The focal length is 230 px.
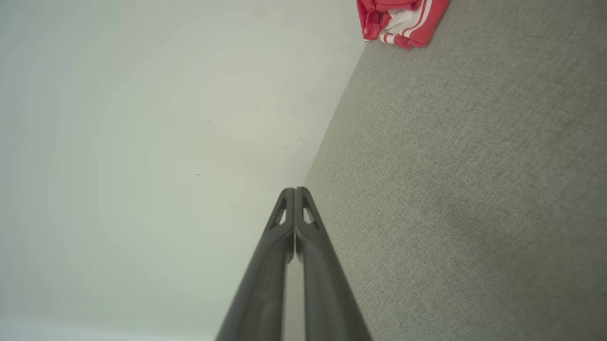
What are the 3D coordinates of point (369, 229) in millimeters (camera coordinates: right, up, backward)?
(67, -42, -235)

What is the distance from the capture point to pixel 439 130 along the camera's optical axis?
0.611ft

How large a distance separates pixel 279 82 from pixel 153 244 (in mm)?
601

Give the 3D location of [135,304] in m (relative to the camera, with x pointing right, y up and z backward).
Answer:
(-0.575, -0.401, -0.779)

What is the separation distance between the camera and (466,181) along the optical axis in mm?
156

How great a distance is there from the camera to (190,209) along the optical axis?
69.4 centimetres

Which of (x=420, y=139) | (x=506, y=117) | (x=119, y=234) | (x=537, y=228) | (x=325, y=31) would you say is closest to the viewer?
(x=537, y=228)

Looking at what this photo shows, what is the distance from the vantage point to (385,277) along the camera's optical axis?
19.9cm

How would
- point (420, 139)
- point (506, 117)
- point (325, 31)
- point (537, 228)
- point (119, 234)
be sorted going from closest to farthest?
point (537, 228) < point (506, 117) < point (420, 139) < point (325, 31) < point (119, 234)

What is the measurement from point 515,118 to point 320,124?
49.8 centimetres

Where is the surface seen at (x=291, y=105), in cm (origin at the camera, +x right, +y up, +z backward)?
(-3.0, 20.7, -58.2)

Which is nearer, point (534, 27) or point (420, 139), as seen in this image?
point (534, 27)

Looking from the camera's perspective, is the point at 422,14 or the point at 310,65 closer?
the point at 422,14

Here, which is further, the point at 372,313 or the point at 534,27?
the point at 372,313

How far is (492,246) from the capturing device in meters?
0.133

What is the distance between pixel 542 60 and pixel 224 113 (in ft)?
1.880

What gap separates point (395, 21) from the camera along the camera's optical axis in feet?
0.832

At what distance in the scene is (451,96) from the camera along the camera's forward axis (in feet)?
0.604

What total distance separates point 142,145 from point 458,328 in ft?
2.345

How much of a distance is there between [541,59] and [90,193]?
2.908 ft

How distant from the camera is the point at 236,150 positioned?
0.628m

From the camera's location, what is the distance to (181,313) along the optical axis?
935 mm

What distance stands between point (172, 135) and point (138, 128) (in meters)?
0.079
